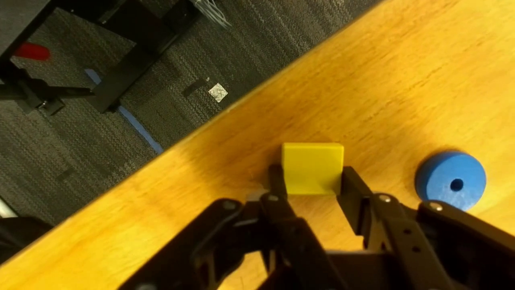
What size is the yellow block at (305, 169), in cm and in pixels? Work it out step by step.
Real size: about 3.2 cm
Edge pixels: (283, 169), (342, 169)
Size in pixels = 342 - 283 = 59 px
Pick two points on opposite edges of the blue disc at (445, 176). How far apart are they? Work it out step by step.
Real size: about 3.8 cm
Edge pixels: (417, 170), (485, 186)
Size in pixels = sqrt((485 - 417)^2 + (186 - 170)^2) = 70 px
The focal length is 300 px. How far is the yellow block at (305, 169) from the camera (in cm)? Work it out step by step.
Distance from the camera = focal length * real size / size in pixels = 300 * 3.2 / 59 = 16.3 cm
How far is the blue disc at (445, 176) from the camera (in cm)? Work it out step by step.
Distance from the camera = focal length * real size / size in pixels = 300 * 3.8 / 70 = 16.3 cm
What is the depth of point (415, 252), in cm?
8.7
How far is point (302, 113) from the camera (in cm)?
16.3
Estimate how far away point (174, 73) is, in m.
1.00
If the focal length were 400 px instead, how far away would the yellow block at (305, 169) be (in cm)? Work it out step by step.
Distance from the camera = focal length * real size / size in pixels = 400 * 3.2 / 59 = 21.7 cm
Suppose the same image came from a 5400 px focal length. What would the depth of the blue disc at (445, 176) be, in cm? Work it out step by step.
Distance from the camera = focal length * real size / size in pixels = 5400 * 3.8 / 70 = 293.1 cm
